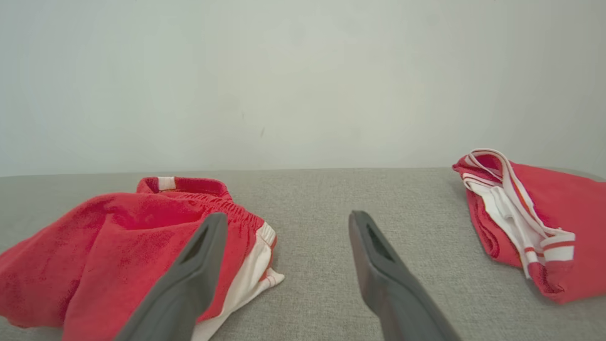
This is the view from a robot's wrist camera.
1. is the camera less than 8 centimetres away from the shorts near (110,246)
No.
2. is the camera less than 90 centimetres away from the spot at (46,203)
Yes.
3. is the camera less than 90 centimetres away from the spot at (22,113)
Yes.
